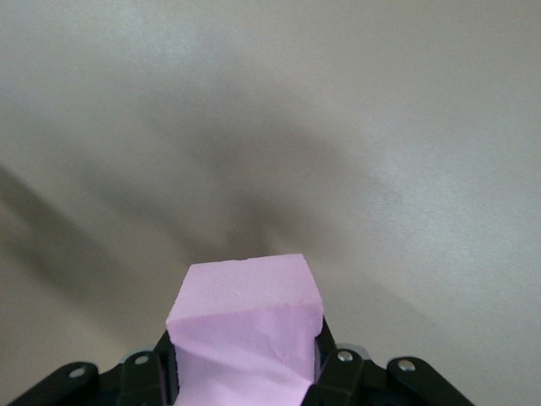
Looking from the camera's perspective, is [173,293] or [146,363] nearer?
[146,363]

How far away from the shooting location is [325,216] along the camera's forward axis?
0.846ft

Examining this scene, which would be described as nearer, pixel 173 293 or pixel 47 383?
pixel 47 383

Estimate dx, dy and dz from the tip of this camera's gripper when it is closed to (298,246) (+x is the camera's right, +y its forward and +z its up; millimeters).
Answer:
(32, 100, 26)

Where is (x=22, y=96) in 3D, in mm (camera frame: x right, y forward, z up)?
(-230, 299, 99)

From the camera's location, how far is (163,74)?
0.271m

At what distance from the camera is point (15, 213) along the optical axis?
31.3 cm

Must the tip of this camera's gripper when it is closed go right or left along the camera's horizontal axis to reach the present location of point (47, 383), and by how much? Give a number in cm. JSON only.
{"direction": "left", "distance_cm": 5.8}

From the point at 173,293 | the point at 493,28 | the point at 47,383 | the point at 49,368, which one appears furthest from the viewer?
the point at 49,368

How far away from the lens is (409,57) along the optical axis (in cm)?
23.5

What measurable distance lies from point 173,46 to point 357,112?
159mm

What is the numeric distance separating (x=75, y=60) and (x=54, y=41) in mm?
26

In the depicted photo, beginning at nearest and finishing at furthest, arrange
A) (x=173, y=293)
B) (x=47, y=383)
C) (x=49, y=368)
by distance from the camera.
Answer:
(x=47, y=383) < (x=173, y=293) < (x=49, y=368)

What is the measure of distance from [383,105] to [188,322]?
0.202 metres

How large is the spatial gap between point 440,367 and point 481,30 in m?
0.250

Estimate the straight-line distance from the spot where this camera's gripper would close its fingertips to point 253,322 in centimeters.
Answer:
3.8

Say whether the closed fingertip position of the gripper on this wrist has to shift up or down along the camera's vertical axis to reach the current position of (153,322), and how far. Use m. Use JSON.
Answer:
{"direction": "down", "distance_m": 0.048}

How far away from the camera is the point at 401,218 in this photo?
0.247 m

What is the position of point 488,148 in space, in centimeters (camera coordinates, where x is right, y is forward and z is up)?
(15.4, 23.1, 4.0)

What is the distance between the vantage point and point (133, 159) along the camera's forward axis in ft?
0.932

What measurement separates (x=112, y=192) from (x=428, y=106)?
10.60 inches

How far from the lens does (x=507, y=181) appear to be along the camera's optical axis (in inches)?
9.11

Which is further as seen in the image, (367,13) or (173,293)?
(173,293)

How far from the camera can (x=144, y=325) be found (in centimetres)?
29.8

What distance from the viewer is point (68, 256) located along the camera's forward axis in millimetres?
307

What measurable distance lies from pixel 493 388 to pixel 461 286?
83mm

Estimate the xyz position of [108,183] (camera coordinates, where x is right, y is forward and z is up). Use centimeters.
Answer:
(-14.6, 29.1, 1.8)
